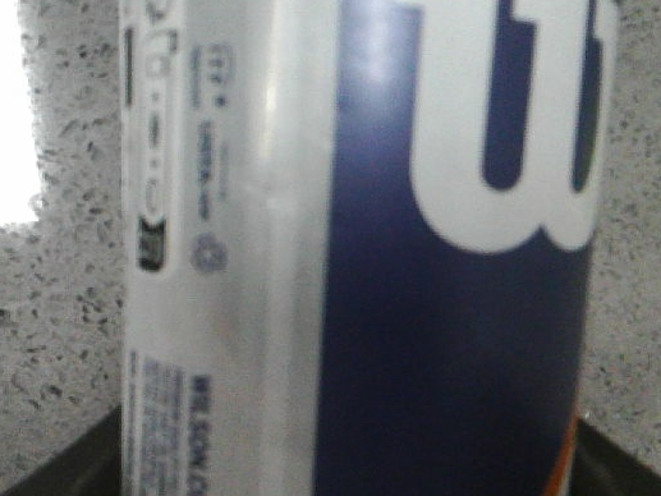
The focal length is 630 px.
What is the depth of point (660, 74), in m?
0.175
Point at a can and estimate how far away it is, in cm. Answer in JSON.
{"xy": [363, 147], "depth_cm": 7.0}
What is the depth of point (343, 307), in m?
0.072
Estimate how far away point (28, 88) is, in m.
0.133
